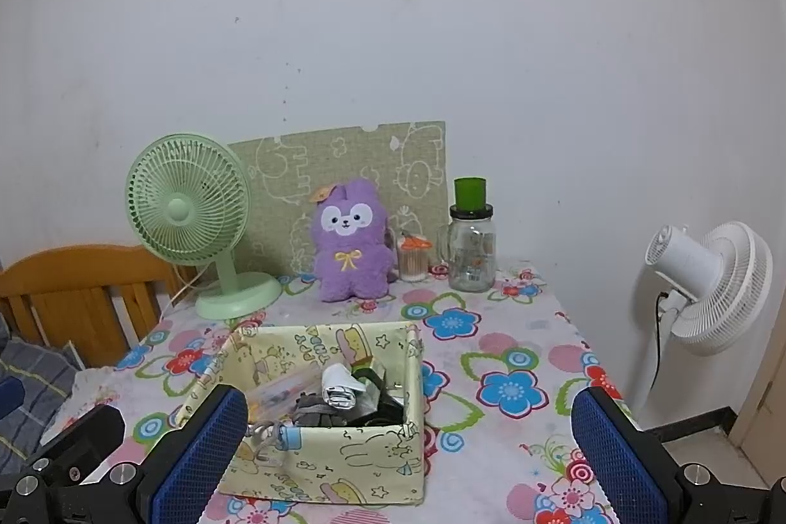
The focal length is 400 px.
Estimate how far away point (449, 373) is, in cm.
46.2
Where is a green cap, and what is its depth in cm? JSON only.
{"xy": [470, 189], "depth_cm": 60.5}
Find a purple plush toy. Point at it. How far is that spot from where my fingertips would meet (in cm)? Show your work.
Where the fingertips would meet: at (411, 385), depth ≈ 12.9 cm
Purple plush toy: at (349, 223), depth ≈ 66.5 cm
Ahead = object depth - fingertip depth = 66.5 - 12.9 = 53.6 cm
Right of the fingertips ≈ -10.2 cm
Down from the fingertips ≈ -12.7 cm
Straight-line distance = sqrt(ahead^2 + right^2 + down^2) = sqrt(53.6^2 + (-10.2)^2 + (-12.7)^2) = 56.0 cm
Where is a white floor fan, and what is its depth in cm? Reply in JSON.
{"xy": [719, 275], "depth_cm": 58.8}
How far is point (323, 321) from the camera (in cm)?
60.5
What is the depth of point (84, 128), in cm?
64.9
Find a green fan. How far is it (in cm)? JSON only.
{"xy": [185, 183], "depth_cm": 50.2}
